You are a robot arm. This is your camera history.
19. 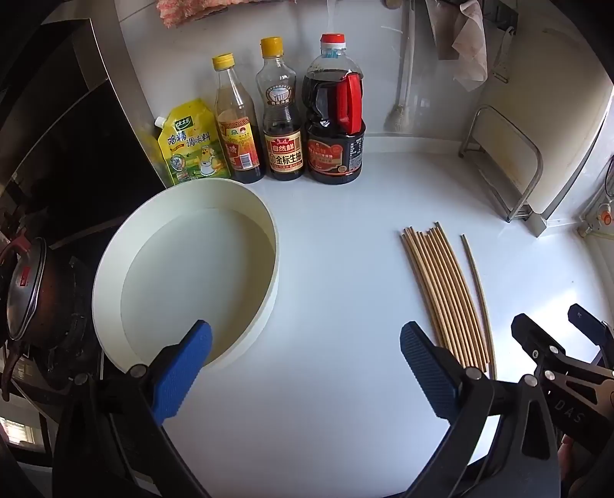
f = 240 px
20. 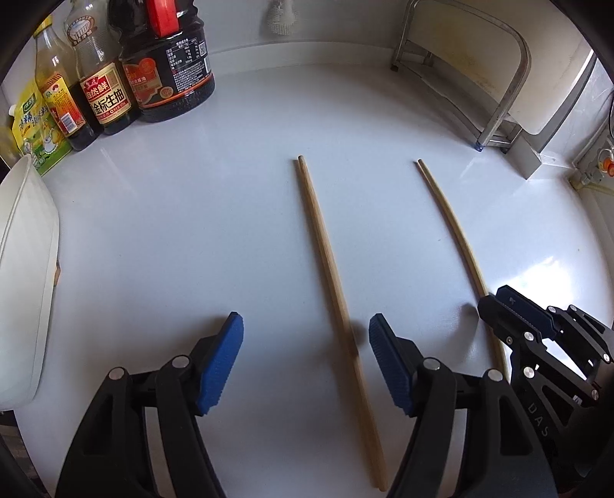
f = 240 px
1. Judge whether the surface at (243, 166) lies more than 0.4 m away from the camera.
nope
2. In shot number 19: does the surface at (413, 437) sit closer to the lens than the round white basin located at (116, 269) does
yep
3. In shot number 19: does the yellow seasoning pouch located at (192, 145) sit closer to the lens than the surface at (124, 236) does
nope
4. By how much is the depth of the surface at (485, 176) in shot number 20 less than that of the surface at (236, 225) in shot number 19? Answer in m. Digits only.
0.150
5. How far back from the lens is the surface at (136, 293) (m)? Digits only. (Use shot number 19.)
0.288
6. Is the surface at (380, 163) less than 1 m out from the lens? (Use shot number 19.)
yep
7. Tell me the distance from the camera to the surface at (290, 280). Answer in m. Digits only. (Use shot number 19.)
0.313
